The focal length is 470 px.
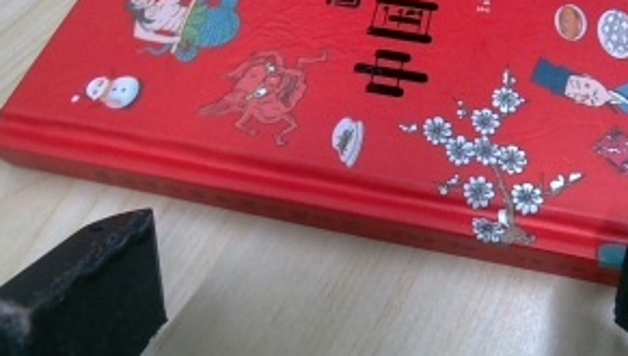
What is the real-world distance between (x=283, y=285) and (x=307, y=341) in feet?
0.04

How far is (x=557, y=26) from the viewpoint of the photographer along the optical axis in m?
0.12

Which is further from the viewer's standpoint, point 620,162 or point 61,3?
point 61,3

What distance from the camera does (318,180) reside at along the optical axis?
0.343ft

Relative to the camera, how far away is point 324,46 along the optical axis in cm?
11.9

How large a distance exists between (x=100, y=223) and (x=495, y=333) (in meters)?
0.08

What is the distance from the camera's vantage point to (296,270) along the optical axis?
0.340ft

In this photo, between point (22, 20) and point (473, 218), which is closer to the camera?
point (473, 218)

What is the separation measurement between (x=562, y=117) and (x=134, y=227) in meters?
0.09

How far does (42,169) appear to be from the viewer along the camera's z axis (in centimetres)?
12.1

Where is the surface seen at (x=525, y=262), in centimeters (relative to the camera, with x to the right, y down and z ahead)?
(4.6, 1.8, 9.7)

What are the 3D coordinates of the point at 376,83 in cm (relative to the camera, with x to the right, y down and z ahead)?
(1.6, -2.3, 11.4)

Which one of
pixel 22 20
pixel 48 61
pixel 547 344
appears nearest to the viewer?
pixel 547 344

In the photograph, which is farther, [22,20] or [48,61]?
[22,20]

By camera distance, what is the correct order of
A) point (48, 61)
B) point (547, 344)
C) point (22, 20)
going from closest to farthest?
point (547, 344) < point (48, 61) < point (22, 20)

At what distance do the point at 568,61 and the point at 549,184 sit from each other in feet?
0.12

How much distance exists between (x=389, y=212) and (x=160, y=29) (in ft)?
0.24

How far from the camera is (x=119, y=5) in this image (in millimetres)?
125

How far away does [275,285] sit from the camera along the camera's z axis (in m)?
0.10

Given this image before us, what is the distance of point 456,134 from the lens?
10.5 cm

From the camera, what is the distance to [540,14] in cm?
12.1

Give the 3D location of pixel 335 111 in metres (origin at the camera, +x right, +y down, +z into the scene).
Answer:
(0.005, -0.015, 0.109)
